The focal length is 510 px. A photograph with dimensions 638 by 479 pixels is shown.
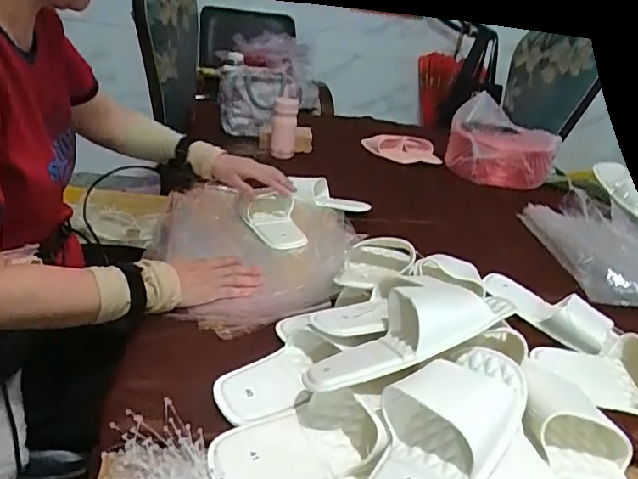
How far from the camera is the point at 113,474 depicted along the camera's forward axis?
43.7cm

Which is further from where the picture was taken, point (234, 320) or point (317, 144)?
point (317, 144)

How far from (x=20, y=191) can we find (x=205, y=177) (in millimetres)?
458

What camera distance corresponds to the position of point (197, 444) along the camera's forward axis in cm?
47.0

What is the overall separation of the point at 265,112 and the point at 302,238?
0.97m

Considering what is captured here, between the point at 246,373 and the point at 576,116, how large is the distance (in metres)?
1.78

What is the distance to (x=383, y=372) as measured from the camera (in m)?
0.49

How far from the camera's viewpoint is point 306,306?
0.70m

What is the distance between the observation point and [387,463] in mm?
441

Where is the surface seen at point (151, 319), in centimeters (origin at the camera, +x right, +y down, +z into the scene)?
(-21.5, 10.3, 65.0)

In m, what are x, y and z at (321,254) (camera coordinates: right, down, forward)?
(0.005, 0.024, 0.817)

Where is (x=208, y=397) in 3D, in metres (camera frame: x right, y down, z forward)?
(-0.122, 0.175, 0.559)

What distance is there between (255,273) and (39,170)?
32.9 cm

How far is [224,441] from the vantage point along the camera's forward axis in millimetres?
475

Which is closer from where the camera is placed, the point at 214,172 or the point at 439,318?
the point at 439,318

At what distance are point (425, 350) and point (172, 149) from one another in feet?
2.49

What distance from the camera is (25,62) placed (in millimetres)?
610

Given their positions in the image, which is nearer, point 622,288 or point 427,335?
point 427,335

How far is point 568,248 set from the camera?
990 millimetres

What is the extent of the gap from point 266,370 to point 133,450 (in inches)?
6.88

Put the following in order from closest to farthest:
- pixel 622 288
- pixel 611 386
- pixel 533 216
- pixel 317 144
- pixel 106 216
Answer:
pixel 611 386 → pixel 622 288 → pixel 533 216 → pixel 106 216 → pixel 317 144

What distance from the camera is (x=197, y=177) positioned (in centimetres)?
102.2

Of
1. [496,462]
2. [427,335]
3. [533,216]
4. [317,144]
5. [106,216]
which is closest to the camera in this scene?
[496,462]
